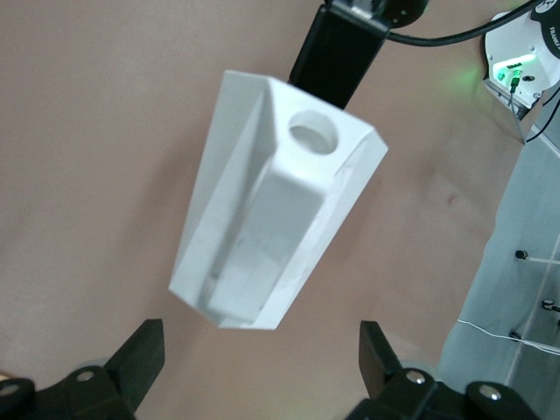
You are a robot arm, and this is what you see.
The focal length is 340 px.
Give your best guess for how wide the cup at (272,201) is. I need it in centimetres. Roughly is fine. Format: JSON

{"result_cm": 9}

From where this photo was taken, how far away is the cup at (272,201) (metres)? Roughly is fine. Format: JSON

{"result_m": 0.17}

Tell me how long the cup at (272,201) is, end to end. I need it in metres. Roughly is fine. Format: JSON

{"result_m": 0.14}

